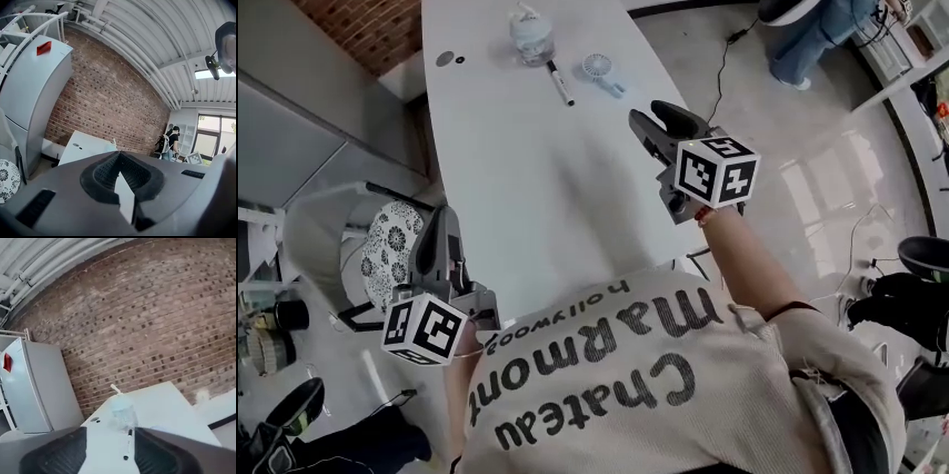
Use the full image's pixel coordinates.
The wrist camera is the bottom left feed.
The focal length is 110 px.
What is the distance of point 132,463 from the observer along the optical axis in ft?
0.780

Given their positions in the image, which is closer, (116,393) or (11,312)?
(116,393)

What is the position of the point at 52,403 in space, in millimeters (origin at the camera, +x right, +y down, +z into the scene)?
(-599, 421, 906)

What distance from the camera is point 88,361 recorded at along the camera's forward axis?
1332mm

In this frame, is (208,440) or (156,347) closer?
(208,440)

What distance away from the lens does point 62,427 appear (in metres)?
0.883

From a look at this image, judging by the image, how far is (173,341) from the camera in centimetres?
114.2

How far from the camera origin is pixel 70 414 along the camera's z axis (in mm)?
1071

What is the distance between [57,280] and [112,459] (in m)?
2.100

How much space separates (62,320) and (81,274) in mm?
693

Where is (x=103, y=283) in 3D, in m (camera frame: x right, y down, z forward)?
(-0.172, -0.890, 1.313)

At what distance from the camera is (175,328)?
1.139 metres

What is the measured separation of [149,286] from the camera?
119.9cm

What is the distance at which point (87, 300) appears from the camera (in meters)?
1.353

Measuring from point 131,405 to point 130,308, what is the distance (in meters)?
1.082

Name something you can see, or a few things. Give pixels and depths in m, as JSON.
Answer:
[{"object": "brick wall", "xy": [172, 310], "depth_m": 1.148}]

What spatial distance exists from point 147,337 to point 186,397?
77.0cm

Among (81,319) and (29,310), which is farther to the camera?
(29,310)
